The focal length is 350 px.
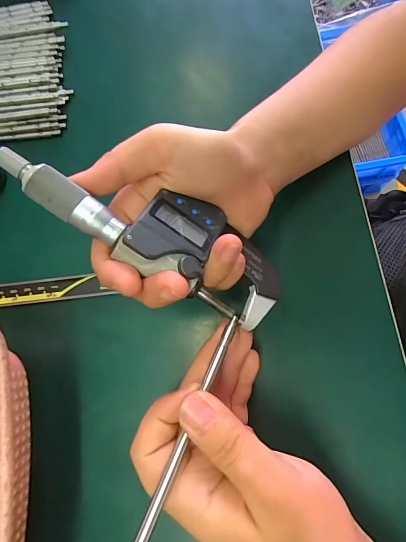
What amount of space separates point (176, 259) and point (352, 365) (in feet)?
0.538

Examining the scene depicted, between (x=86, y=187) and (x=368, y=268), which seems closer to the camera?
(x=86, y=187)

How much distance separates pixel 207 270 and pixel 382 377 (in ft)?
0.528

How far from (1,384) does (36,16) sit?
1.035 feet

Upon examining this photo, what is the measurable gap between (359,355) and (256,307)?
11.2 centimetres

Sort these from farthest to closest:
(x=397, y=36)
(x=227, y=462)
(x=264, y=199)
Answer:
1. (x=397, y=36)
2. (x=264, y=199)
3. (x=227, y=462)

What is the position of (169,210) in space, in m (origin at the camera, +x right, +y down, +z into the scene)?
(-0.017, -0.034, 0.182)

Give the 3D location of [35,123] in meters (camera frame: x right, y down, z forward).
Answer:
(-0.137, -0.124, 0.277)

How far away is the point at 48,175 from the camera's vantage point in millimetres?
163

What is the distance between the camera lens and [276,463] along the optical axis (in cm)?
15.8

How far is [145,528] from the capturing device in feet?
0.510

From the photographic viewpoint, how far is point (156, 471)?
0.164 meters

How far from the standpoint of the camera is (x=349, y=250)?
273mm

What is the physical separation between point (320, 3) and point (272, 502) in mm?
1154

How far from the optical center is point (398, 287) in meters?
0.327

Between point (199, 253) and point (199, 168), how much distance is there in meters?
0.045

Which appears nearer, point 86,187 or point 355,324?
point 86,187

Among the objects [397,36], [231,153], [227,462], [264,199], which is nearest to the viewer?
[227,462]

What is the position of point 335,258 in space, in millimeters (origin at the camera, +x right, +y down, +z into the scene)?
(108, -13, 275)

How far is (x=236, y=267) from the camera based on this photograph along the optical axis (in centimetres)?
19.1

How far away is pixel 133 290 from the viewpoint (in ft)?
0.535

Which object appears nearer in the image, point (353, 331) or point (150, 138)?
point (150, 138)

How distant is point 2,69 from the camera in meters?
0.283
